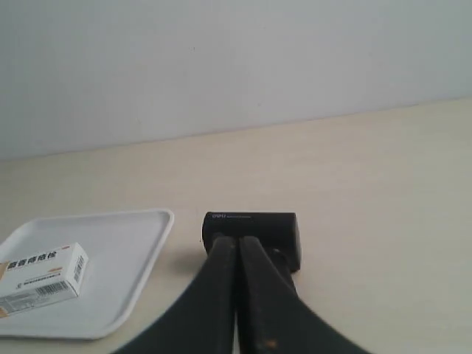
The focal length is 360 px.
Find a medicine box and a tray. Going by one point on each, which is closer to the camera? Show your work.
Medicine box: at (40, 279), depth ≈ 40.8 cm
Tray: at (141, 243), depth ≈ 47.4 cm
Comparison: 40.8 < 47.4
Closer: medicine box
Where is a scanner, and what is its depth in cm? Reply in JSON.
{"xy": [254, 225], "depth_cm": 35.1}
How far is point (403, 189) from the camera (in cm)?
45.1
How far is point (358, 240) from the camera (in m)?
0.396
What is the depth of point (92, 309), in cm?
39.7
